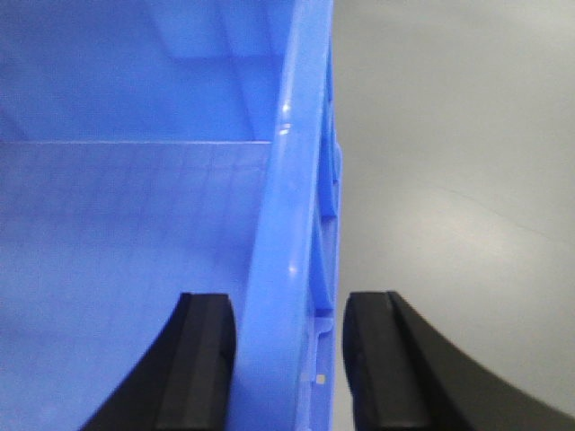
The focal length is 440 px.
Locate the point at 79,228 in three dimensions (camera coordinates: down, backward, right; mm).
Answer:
(20, -332, -153)

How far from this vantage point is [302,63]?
16.4 cm

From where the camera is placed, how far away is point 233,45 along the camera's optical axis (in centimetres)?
26.1

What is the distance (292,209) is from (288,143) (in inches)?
0.95

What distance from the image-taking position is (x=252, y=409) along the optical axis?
0.098m

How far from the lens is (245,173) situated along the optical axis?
340mm

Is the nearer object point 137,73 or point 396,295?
point 396,295

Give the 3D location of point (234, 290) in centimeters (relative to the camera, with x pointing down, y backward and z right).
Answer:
(5.9, -29.4, -3.4)

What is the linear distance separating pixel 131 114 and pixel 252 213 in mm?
109

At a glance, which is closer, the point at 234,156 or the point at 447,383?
the point at 447,383

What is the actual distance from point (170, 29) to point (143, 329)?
186 millimetres

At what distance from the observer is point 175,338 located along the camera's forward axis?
9.3 cm

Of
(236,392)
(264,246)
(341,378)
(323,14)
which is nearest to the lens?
(236,392)

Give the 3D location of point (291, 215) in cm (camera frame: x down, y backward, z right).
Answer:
(0.4, -12.5, 0.2)

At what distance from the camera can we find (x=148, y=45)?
26.6 cm

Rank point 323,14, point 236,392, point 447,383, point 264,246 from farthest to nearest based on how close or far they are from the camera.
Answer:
point 323,14
point 264,246
point 236,392
point 447,383

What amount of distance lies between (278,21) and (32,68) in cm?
17.6

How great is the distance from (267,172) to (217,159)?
207 mm

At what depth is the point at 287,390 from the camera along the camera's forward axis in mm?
103

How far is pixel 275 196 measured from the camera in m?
0.130

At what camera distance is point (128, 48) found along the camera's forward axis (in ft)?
0.885

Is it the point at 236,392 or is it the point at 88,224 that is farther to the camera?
the point at 88,224

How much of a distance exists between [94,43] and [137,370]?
0.803 feet
